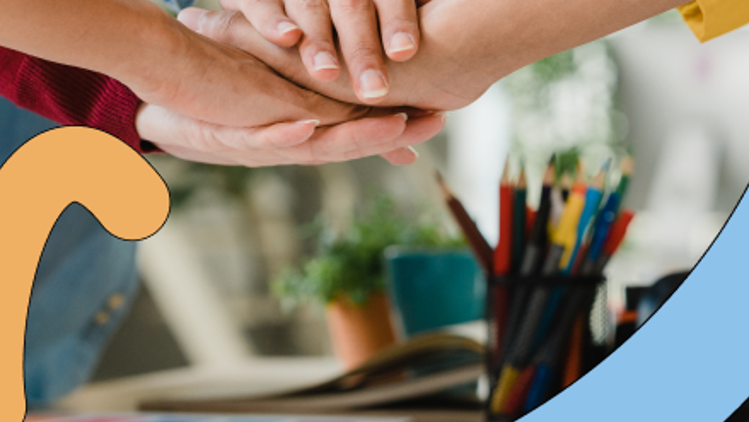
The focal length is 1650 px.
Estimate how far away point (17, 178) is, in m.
0.934
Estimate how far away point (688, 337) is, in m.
0.912
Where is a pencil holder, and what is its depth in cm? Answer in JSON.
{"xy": [541, 339], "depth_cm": 128.1}
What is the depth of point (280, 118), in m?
1.210
